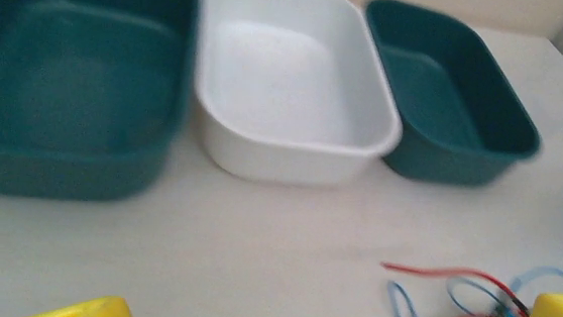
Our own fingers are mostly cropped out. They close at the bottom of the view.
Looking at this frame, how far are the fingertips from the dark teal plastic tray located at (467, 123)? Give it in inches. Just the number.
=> 17.0
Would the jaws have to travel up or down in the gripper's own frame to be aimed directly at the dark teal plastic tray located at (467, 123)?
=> down
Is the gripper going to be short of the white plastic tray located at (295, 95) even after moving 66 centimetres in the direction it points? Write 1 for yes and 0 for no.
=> 0
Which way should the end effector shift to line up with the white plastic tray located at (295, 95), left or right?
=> left
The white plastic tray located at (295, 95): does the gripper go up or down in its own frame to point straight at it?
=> down
